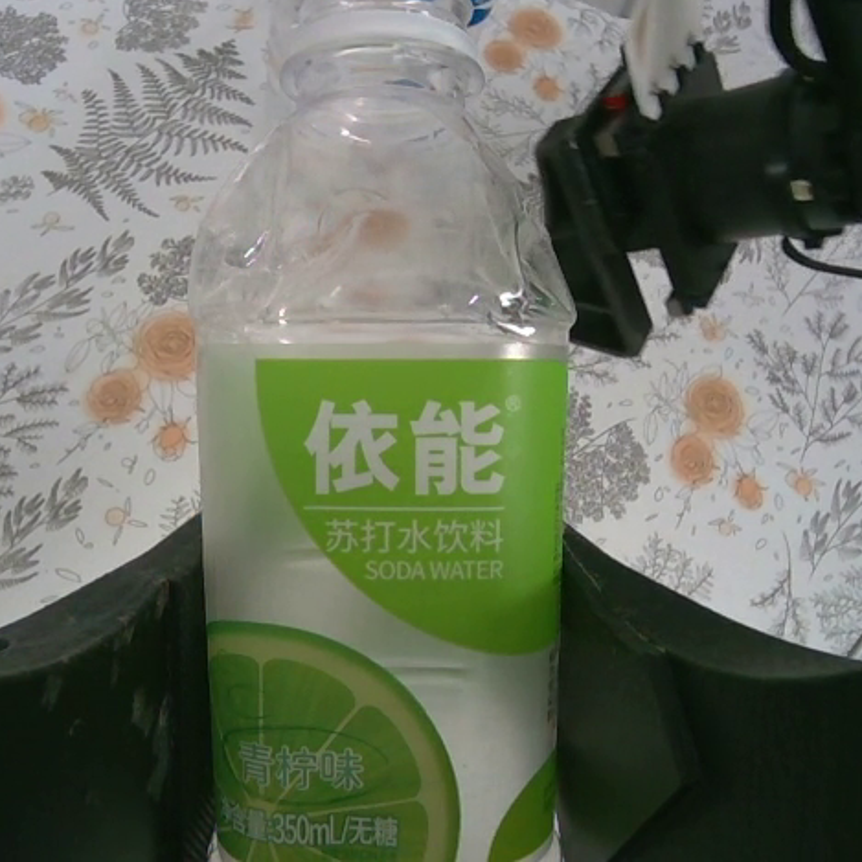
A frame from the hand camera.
1. With respect to the picture, does the green label at (416, 467) head down or up to reach the bottle at (385, 311)?
Options: up | down
up
2. Looking at this image, is the green label at (416, 467) too wide for a gripper whose fingers open to 9 centimeters?
Options: Yes | No
No
